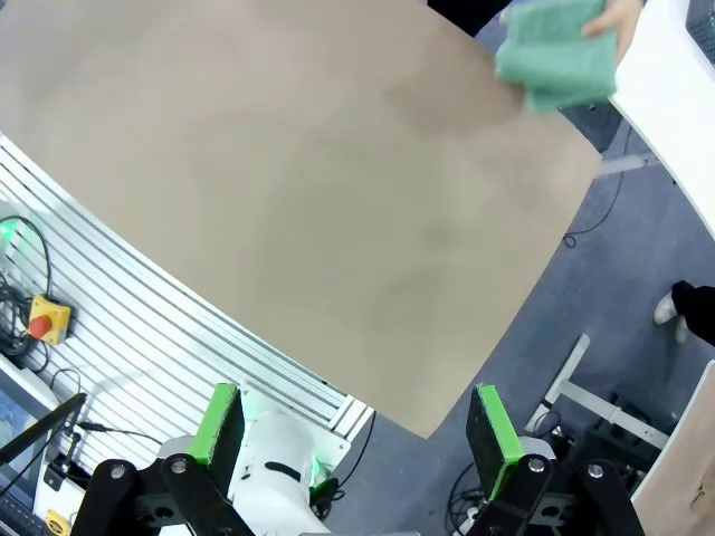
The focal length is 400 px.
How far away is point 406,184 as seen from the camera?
587 mm

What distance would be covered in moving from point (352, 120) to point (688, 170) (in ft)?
2.546

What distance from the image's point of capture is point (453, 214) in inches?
23.66

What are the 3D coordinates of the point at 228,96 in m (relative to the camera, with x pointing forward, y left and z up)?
(0.541, 0.196, 0.271)

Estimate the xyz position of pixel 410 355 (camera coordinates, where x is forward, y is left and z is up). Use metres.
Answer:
(0.609, -0.079, -0.120)

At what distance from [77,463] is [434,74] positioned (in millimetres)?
1041

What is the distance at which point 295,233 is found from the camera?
571mm

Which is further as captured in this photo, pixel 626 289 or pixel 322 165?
pixel 626 289

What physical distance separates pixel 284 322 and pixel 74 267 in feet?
1.511

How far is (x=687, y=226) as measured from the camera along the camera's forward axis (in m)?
1.721

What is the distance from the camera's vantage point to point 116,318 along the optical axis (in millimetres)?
670

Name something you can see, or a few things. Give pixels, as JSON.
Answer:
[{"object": "towels", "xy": [559, 50]}]

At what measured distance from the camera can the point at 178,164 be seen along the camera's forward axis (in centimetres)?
53.9

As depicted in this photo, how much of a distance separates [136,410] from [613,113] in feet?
5.402

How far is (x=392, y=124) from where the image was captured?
0.578 meters

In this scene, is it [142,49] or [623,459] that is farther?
[623,459]

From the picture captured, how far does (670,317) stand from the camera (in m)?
1.663

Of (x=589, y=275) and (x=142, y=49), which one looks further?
(x=589, y=275)
